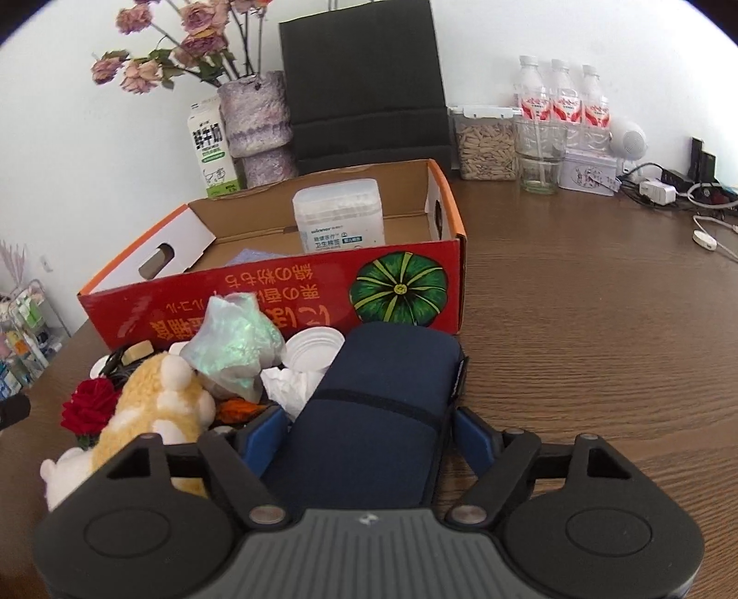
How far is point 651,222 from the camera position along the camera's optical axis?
1.104 ft

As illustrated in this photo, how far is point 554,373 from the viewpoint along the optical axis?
0.185 metres

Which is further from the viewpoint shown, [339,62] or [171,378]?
[339,62]

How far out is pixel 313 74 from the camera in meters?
0.426

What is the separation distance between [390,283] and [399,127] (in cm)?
39.2

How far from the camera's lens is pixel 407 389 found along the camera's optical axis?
152 millimetres

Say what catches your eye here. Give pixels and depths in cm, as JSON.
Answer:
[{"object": "plush toy", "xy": [157, 406], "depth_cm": 14.1}, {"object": "navy pouch", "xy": [383, 401], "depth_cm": 14.5}, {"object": "red box", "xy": [277, 295], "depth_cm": 21.0}]

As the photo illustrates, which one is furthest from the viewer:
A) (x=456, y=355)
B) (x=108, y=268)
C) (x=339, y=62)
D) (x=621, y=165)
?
(x=621, y=165)

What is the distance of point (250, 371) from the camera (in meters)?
0.175

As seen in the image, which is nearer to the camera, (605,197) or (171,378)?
(171,378)

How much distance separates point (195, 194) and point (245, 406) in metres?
0.742

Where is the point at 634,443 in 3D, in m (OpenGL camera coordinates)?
(0.143, -0.059, -0.137)

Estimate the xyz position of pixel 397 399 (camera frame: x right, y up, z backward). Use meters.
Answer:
(0.012, -0.029, -0.147)

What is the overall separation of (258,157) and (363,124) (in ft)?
0.655

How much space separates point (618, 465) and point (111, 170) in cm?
112.1

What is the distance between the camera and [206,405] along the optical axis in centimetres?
17.3

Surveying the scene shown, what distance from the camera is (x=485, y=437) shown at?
3.95 inches

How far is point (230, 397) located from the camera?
0.615 ft
